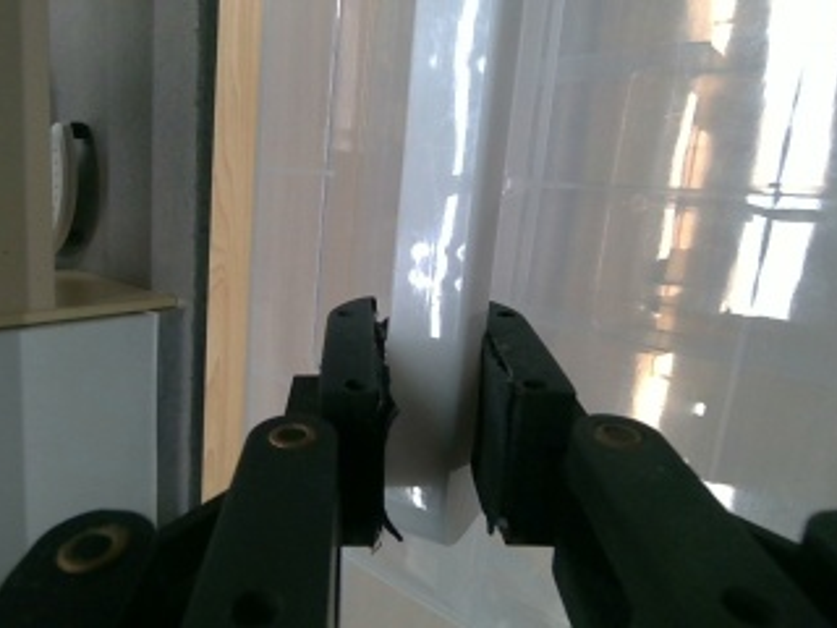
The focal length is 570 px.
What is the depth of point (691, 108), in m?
0.252
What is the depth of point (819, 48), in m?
0.223
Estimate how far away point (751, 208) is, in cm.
24.2
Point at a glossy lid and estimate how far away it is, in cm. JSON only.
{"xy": [694, 262], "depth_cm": 25.8}
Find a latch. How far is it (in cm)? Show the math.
Position in the image: (435, 443)
Opposite edges: (394, 263), (491, 272)
Span in pixels = √((491 − 394)² + (272 − 263)²) = 97 px
Actual span ≈ 1.6 cm
Depth = focal length × actual span / span in pixels = 570 × 1.6 / 97 = 9.4 cm
